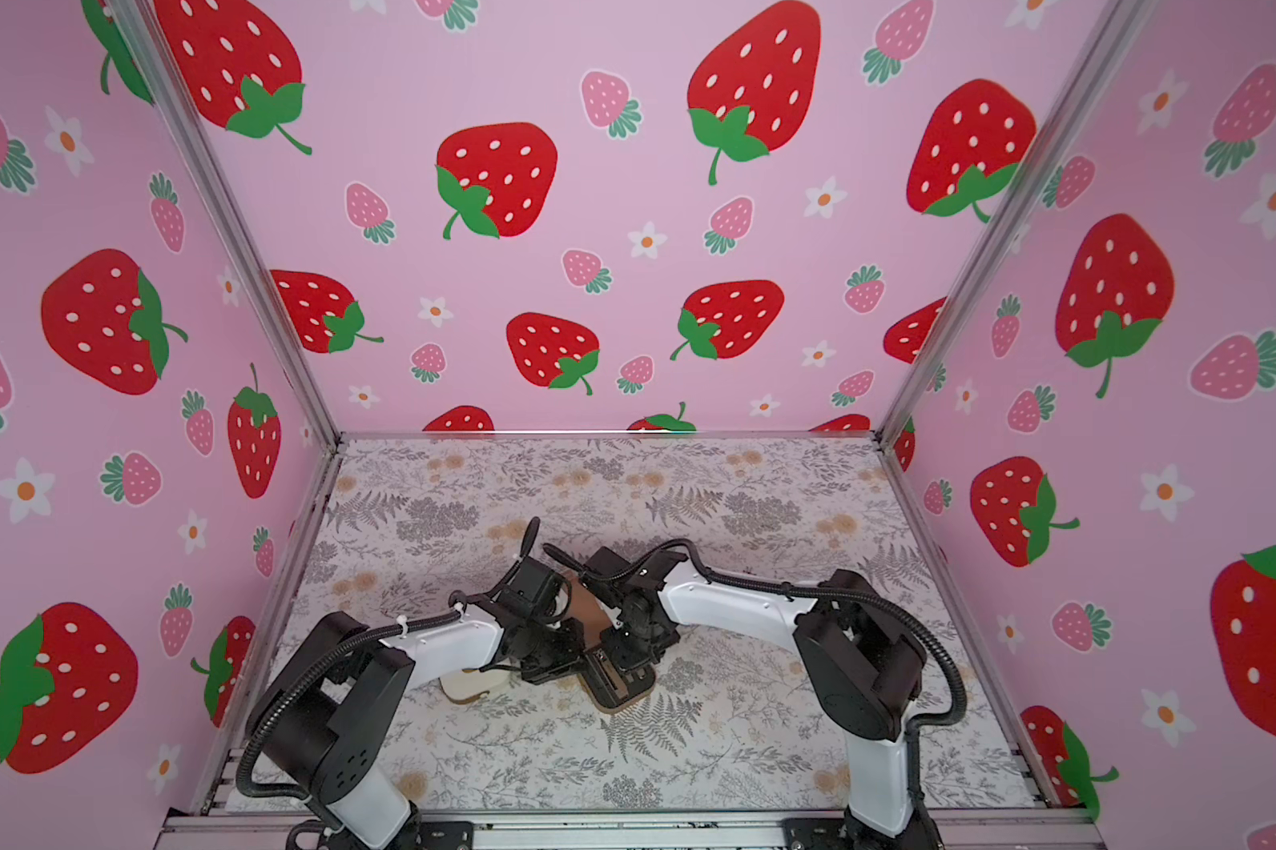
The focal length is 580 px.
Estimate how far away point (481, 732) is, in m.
0.851
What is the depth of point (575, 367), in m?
1.142
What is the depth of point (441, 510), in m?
1.111
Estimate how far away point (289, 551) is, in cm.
110.6
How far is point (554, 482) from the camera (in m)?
1.158
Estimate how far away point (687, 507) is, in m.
1.120
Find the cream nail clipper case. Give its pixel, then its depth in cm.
(464, 685), 87.4 cm
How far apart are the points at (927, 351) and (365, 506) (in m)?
1.100
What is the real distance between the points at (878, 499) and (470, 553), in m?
0.786
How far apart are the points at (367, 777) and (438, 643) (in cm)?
13.5
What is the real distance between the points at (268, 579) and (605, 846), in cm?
71.9
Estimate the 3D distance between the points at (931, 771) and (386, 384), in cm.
111.9
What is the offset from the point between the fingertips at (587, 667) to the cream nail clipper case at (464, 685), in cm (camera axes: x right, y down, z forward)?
-18.5, 2.0, -2.4
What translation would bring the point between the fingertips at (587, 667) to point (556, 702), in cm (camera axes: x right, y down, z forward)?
-4.7, 4.8, -1.7
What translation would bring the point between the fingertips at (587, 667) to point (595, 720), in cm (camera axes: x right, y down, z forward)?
1.1, 6.8, -3.7
